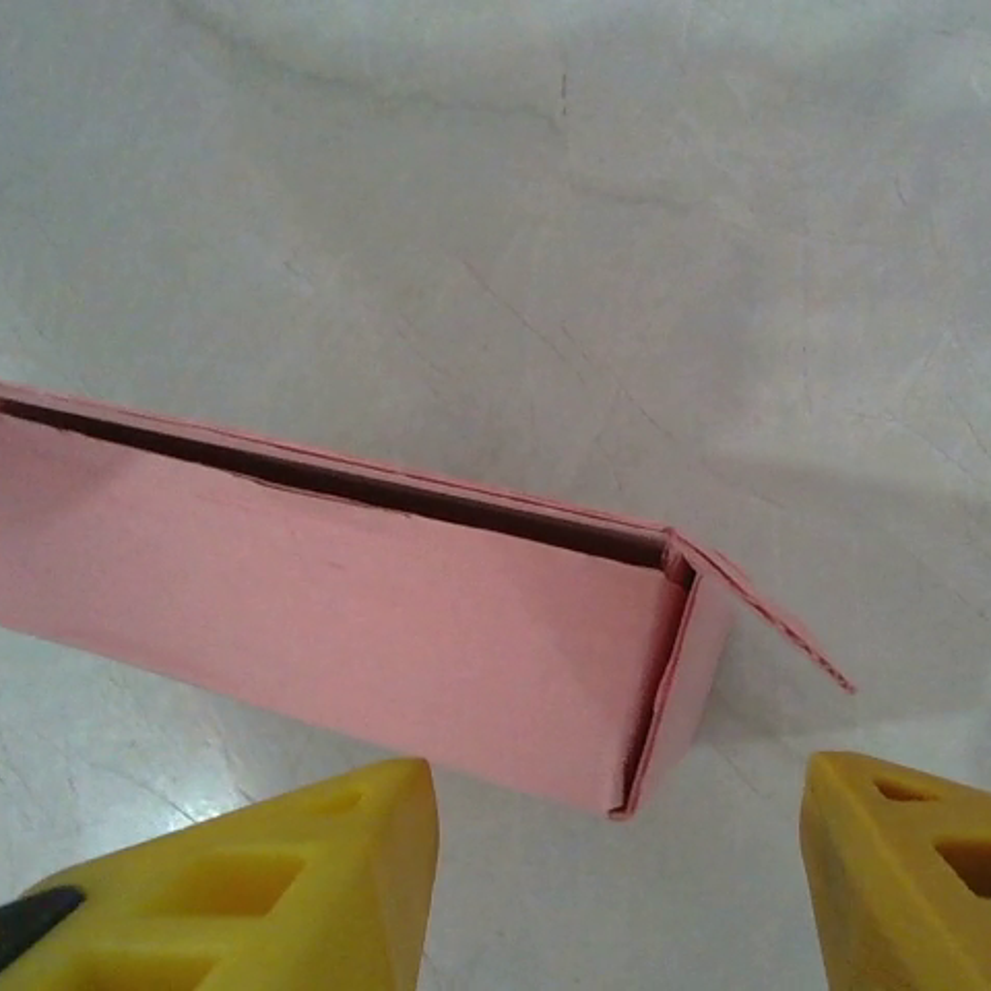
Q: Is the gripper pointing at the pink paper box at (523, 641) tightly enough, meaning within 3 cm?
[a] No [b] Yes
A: [b]
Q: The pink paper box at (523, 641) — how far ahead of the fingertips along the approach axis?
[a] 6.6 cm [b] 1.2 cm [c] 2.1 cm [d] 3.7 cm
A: [d]
